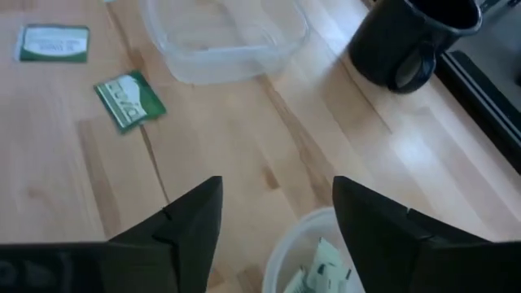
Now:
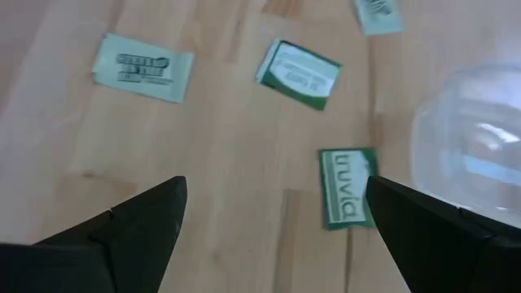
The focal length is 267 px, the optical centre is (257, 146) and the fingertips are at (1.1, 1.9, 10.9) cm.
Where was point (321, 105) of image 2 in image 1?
[83, 58]
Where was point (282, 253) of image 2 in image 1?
[92, 163]
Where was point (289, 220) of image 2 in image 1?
[88, 140]
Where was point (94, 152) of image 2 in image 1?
out of view
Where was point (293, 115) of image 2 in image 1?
[60, 73]
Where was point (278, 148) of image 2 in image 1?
[58, 97]
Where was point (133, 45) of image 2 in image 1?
out of view
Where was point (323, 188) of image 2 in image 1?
[108, 108]
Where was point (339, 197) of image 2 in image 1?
[122, 108]
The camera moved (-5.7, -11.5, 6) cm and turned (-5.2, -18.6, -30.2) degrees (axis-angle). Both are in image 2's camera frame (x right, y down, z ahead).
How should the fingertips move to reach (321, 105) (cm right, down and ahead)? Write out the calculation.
In image 1: (83, 58)
Lens distortion: small
Corrected for the turn = (83, 58) rotated by (5.2, 18.6, 30.2) degrees = (246, -8)
Shift in y = -8 - 105 = -113 px
Pixels from centre = -8 - 146 = -154 px
Depth = (focal length * move down - pixels from centre * move ahead) / shift = (267 * (-11.5) - (-154) * 6) / (-113) = (-3070.5 - (-924)) / (-113) = -2146.5 / (-113) = 19.0 cm
Right of the camera = (x - centre x) * depth / focal length = (321 - 257) * 19.0 / 267 = 4.6 cm
Down from the camera = (y - centre y) * depth / focal length = (105 - 146) * 19.0 / 267 = -2.9 cm
From the fingertips = (right, down, depth) - fingertips = (4.6, -2.9, 19.0) - (1.1, 1.9, 10.9) = (3.5, -4.8, 8.1) cm
Would the fingertips close on that exact spot? no
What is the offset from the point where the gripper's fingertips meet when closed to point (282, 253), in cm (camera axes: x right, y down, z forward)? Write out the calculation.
In image 1: (92, 163)
Lens distortion: small
Corrected for the turn = (92, 163) rotated by (5.2, 18.6, 30.2) degrees = (208, 84)
Shift in y = 84 - 253 = -169 px
Pixels from centre = 84 - 146 = -62 px
Depth = (focal length * move down - pixels from centre * move ahead) / shift = (267 * (-11.5) - (-62) * 6) / (-169) = (-3070.5 - (-372)) / (-169) = -2698.5 / (-169) = 16.0 cm
Right of the camera = (x - centre x) * depth / focal length = (282 - 257) * 16.0 / 267 = 1.5 cm
Down from the camera = (y - centre y) * depth / focal length = (253 - 146) * 16.0 / 267 = 6.4 cm
From the fingertips = (right, down, depth) - fingertips = (1.5, 6.4, 16.0) - (1.1, 1.9, 10.9) = (0.4, 4.5, 5.1) cm
Would the fingertips close on that exact spot? no
